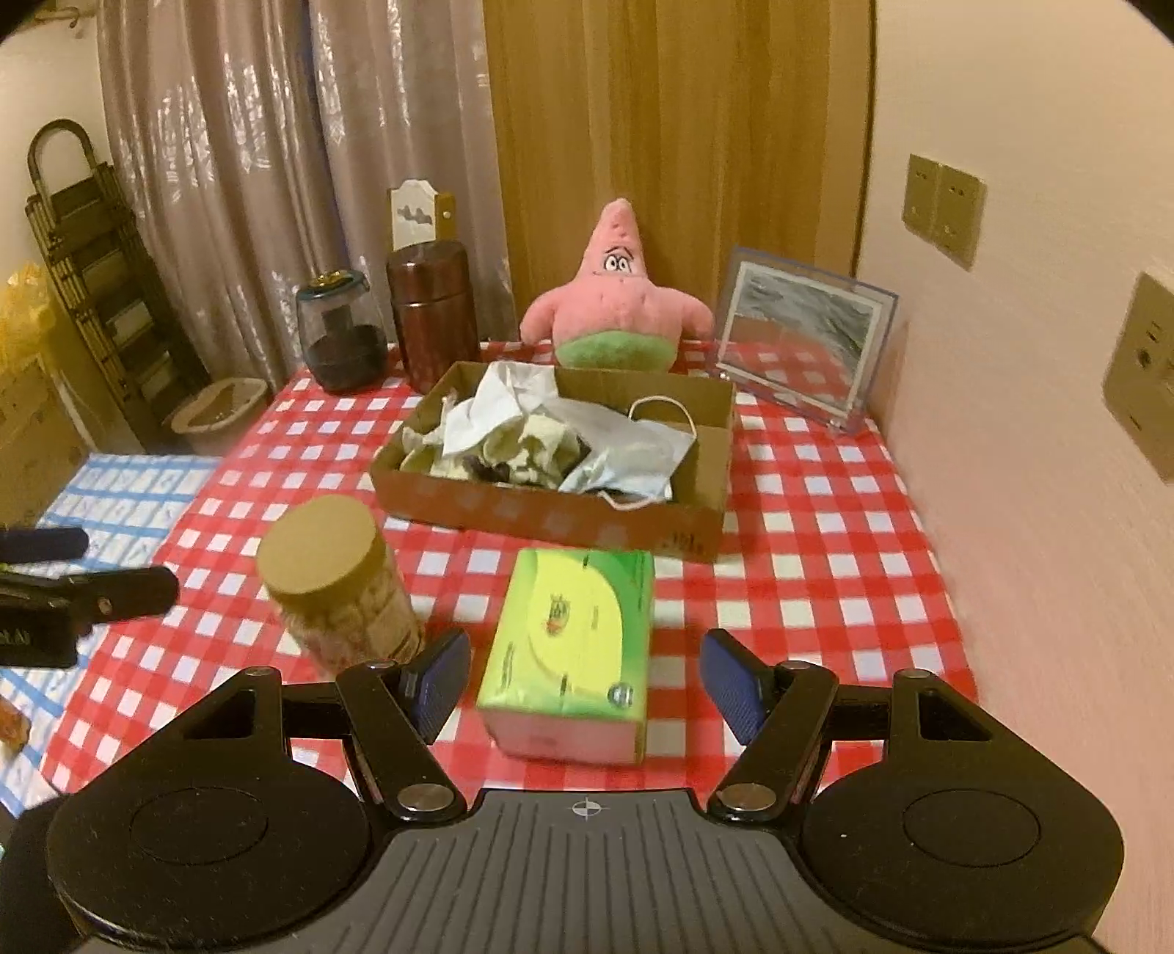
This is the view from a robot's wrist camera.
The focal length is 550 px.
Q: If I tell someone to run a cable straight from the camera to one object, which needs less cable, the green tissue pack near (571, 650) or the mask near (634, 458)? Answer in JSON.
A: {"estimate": "the green tissue pack"}
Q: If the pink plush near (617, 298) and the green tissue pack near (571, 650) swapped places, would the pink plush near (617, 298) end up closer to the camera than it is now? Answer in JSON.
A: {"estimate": "yes"}
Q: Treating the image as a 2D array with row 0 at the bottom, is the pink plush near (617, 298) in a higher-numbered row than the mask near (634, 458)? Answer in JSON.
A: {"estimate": "yes"}
